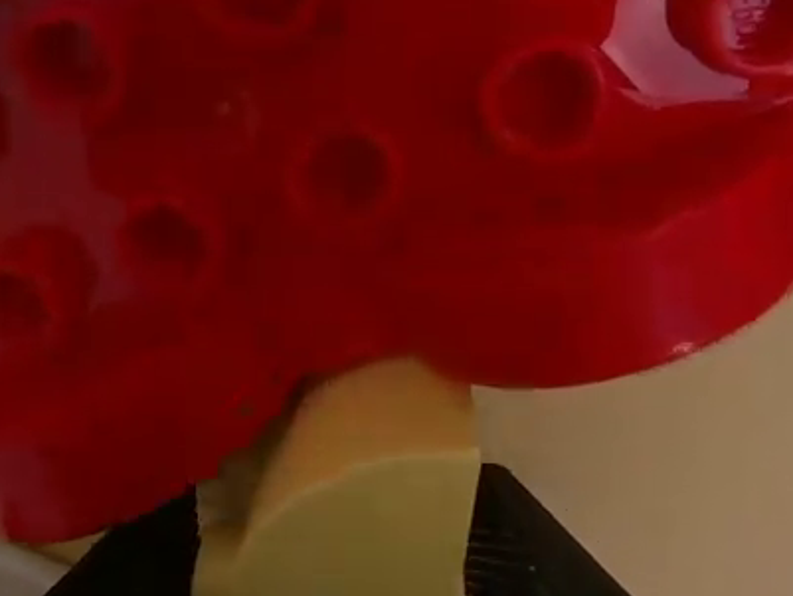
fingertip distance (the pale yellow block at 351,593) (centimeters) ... 3
